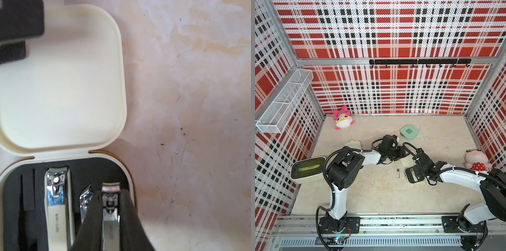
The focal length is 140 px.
**Question:** please estimate depth for the black tray near (11, 189)
Answer in a sentence.
**Answer:** Along the camera's viewing axis, the black tray near (11, 189) is 101 millimetres out.

**Question:** In this picture, how far from the camera is the spot at (28, 196)? Tell me briefly.
**Answer:** The depth at the spot at (28, 196) is 103 millimetres.

**Question:** So how far is the spot at (212, 229) from the lid near (57, 86)? Answer in a sentence.
**Answer:** Going straight from the spot at (212, 229) to the lid near (57, 86) covers 186 millimetres.

**Question:** Between the spot at (161, 81) and the silver clipper near (110, 204), how far is it? Answer in a sentence.
**Answer:** The spot at (161, 81) lies at a distance from the silver clipper near (110, 204) of about 113 millimetres.

**Question:** i need the depth for the lid near (57, 86)
Answer in a sentence.
**Answer:** The camera sees the lid near (57, 86) at a depth of 119 millimetres.

**Question:** Work out how far the silver clipper near (110, 204) is from the camera's viewpoint. Answer in a sentence.
**Answer:** The silver clipper near (110, 204) has a depth from the camera of 91 millimetres.

**Question:** From the camera's point of view, is the spot at (212, 229) more than 300 millimetres away? Reply YES or NO.
**Answer:** NO

